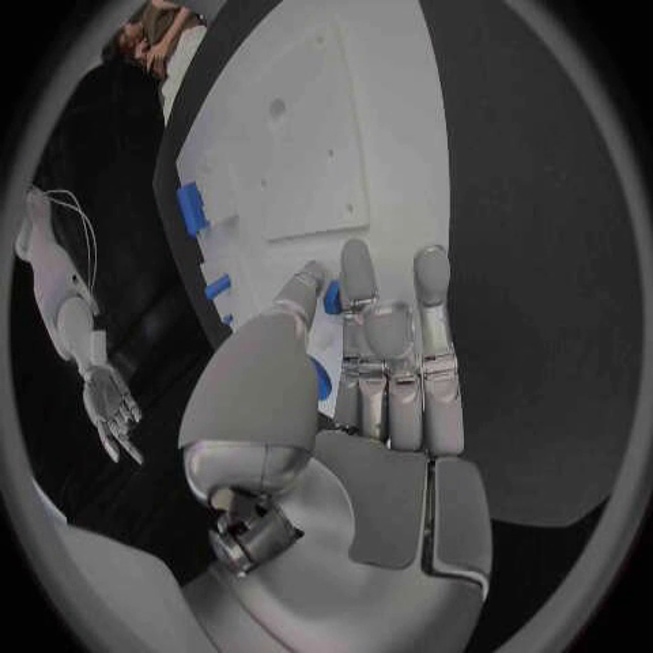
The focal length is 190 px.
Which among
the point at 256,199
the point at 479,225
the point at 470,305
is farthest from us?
the point at 256,199

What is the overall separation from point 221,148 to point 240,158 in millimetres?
35

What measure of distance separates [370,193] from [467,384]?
0.136 metres

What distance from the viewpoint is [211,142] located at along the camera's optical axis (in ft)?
0.478

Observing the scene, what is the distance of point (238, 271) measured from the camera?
0.766 feet

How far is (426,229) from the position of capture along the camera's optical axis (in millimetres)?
92

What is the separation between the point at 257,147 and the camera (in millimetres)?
119

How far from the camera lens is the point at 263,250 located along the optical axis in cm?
18.6

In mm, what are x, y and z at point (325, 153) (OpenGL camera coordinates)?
(-2, 86, -95)

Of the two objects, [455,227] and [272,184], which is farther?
[272,184]

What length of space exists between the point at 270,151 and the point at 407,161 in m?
0.102

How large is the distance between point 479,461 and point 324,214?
0.842 feet

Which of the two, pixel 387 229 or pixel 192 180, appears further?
pixel 192 180

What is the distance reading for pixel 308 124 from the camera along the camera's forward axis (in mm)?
90

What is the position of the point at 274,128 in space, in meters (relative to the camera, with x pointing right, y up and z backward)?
(-0.041, 0.118, -0.103)

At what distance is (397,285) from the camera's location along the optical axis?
119 millimetres

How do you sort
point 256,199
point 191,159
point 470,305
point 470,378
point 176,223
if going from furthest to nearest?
point 176,223, point 191,159, point 256,199, point 470,378, point 470,305

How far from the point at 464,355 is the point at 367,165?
4.87 inches

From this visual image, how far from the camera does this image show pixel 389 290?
0.124 m

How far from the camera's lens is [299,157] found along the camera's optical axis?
0.105 meters

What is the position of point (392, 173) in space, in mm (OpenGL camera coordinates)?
(36, 70, -88)

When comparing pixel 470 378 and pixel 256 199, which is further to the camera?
pixel 256 199

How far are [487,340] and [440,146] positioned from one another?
10.2 cm
